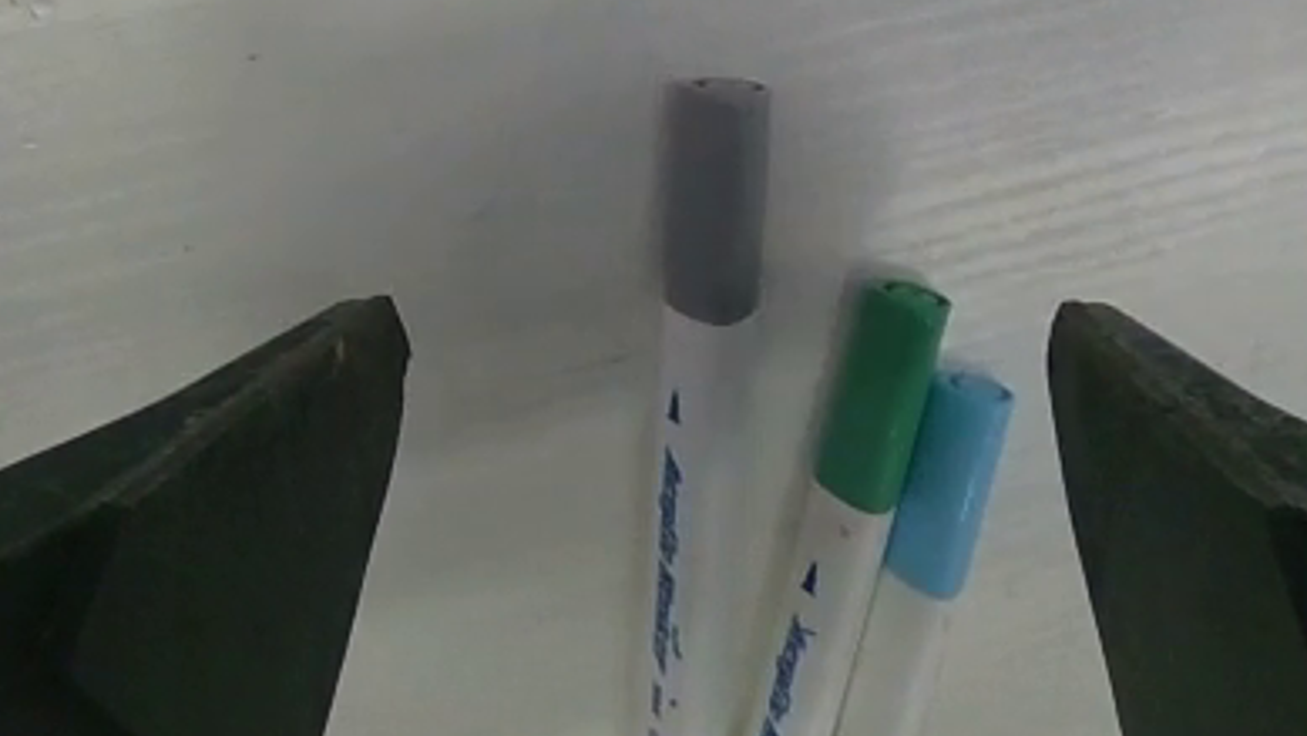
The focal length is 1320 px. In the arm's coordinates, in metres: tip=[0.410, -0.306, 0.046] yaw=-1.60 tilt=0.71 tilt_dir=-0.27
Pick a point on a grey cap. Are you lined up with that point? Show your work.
Grey cap: at (710, 112)
Spot straight below the gripper: (696, 270)
Offset right in the image ≈ 0.002 m
Offset up in the image ≈ 0.021 m
Image right, in the arm's axes = (cos(yaw), sin(yaw)) = (cos(-1.60), sin(-1.60)) = (-0.029, -1.000)
Image up, in the arm's axes = (-sin(yaw), cos(yaw)) = (1.000, -0.029)
Move = offset right · image right + offset up · image up = 0.002 · (-0.029, -1.000) + 0.021 · (1.000, -0.029) = (0.021, -0.003) m
New position = tip + move = (0.410, -0.306) + (0.021, -0.003) = (0.431, -0.309) m
Distance to move = √(0.021² + (-0.003)²) = 0.021 m
Lined up (within 0.02 m)? 0.021 ≥ 0.02, so no
